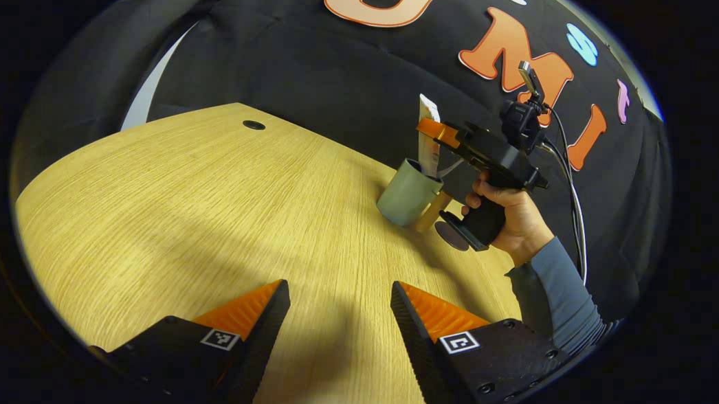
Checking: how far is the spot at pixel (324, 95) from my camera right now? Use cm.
Close to 52.6 cm.
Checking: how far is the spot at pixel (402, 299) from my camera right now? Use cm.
Close to 13.0 cm.
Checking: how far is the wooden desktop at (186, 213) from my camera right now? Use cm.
Close to 17.1 cm.
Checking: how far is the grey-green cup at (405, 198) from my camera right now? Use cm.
Close to 34.6 cm.
